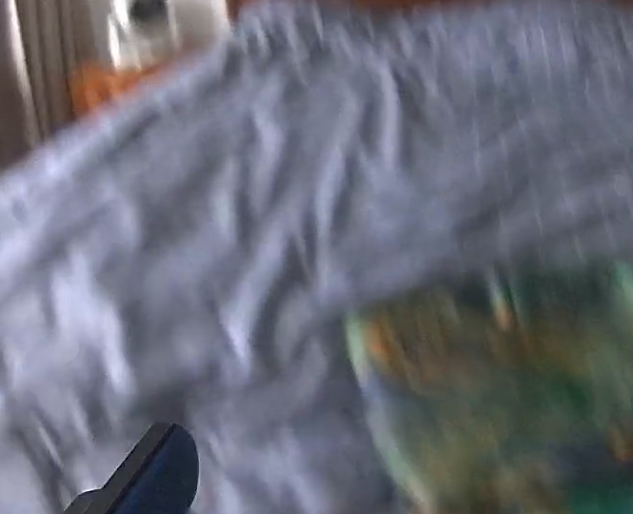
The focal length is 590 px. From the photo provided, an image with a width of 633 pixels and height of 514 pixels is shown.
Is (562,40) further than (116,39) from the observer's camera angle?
No

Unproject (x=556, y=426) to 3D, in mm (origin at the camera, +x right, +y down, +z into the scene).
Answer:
(174, 128, 400)

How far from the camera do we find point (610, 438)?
386 mm

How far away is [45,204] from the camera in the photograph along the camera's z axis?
789 mm

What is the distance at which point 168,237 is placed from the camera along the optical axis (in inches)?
27.65

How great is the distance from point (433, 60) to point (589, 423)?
48.66 inches

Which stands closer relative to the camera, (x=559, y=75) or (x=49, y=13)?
(x=559, y=75)

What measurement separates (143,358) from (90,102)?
159.7 centimetres

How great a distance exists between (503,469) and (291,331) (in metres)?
0.238

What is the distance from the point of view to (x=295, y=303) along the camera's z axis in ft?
1.919

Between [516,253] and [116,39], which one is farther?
[116,39]

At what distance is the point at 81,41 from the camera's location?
2135 millimetres

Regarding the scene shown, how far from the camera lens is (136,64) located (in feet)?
6.435

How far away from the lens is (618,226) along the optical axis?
2.332ft

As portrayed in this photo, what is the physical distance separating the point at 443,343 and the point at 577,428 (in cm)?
13.4

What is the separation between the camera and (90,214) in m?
0.737

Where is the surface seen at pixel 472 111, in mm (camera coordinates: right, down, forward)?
(308, -296, 1141)

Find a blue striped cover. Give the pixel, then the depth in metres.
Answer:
(350, 167), 0.892 metres
